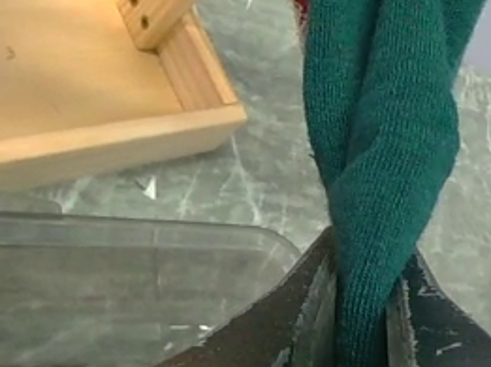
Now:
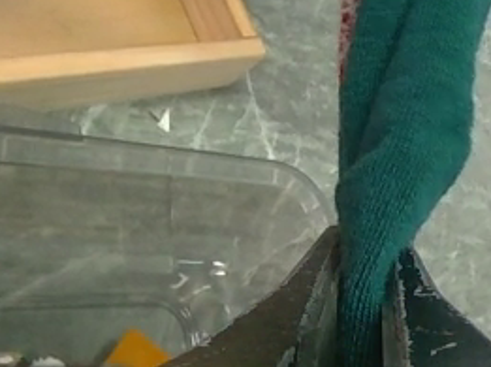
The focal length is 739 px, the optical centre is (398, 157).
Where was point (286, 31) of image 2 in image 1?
[271, 92]
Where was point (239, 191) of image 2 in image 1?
[222, 256]
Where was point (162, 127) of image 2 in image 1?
[148, 195]
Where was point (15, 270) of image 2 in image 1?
[4, 345]
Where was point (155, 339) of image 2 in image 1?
out of view
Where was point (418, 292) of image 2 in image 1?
on the gripper
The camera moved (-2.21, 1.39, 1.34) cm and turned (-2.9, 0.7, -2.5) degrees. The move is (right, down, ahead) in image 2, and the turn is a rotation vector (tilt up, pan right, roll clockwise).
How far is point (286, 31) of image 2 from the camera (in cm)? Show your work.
Match in image 1: (271, 92)
Lens distortion: small
Corrected for the turn = (271, 92) rotated by (2.9, -0.7, 2.5) degrees = (265, 48)
Shift in x = 265 - 286 = -21 px
Pixels from centre = 265 - 398 = -133 px
Depth = (focal length * move right - pixels from centre * move ahead) / shift = (739 * (-2.21) - (-133) * 1.34) / (-21) = (-1633.19 - (-178.22)) / (-21) = -1454.97 / (-21) = 69.3 cm
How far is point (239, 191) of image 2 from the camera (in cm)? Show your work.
Match in image 1: (222, 256)
Lens distortion: small
Corrected for the turn = (222, 256) rotated by (2.9, -0.7, 2.5) degrees = (210, 210)
Shift in x = 210 - 239 = -29 px
Pixels from centre = 210 - 398 = -188 px
Depth = (focal length * move right - pixels from centre * move ahead) / shift = (739 * (-2.21) - (-188) * 1.34) / (-29) = (-1633.19 - (-251.92)) / (-29) = -1381.27 / (-29) = 47.6 cm
